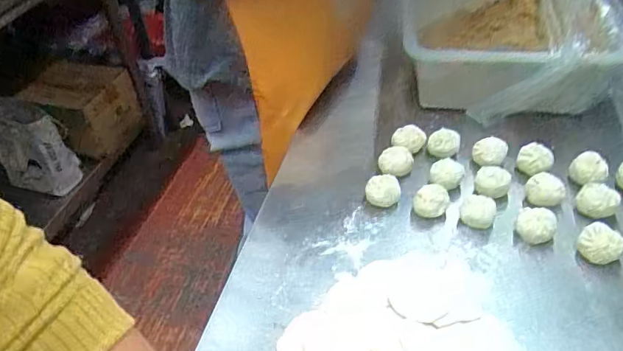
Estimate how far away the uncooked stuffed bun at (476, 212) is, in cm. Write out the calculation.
Endpoints: (459, 211), (496, 211)
Real size ≈ 4.1 cm
Size in pixels = 496 − 459 = 37 px
Focal length ≈ 490 px
Distance from the camera = focal length × real size ÷ size in pixels = 490 × 4.1 ÷ 37 = 54.3 cm
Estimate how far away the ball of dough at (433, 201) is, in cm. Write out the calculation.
Endpoints: (412, 201), (450, 201)
Real size ≈ 4.3 cm
Size in pixels = 450 − 412 = 38 px
Distance from the camera = focal length × real size ÷ size in pixels = 490 × 4.3 ÷ 38 = 55.4 cm
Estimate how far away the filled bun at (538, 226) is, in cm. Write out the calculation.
Endpoints: (514, 226), (557, 226)
Real size ≈ 4.6 cm
Size in pixels = 557 − 514 = 43 px
Distance from the camera = focal length × real size ÷ size in pixels = 490 × 4.6 ÷ 43 = 52.4 cm
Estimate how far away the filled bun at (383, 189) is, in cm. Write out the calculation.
Endpoints: (364, 191), (401, 191)
Real size ≈ 4.3 cm
Size in pixels = 401 − 364 = 37 px
Distance from the camera = focal length × real size ÷ size in pixels = 490 × 4.3 ÷ 37 = 56.9 cm
